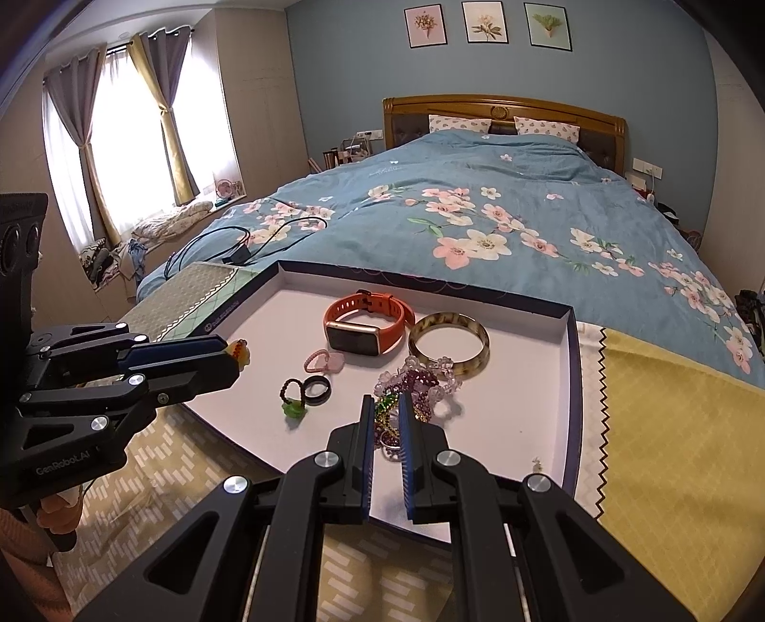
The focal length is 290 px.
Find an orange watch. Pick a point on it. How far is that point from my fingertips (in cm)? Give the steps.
Where the fingertips would meet: at (386, 412), depth ≈ 12.9 cm
Orange watch: at (365, 339), depth ≈ 21.5 cm
Ahead = object depth − fingertip depth = 21.5 − 12.9 = 8.6 cm
Right of the fingertips ≈ -1.5 cm
Down from the fingertips ≈ -3.0 cm
Straight-line distance = √(ahead² + right² + down²) = √(8.6² + (-1.5)² + (-3.0)²) = 9.2 cm
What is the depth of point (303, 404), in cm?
19.1
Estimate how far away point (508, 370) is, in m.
0.200
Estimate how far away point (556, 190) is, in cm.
86.9
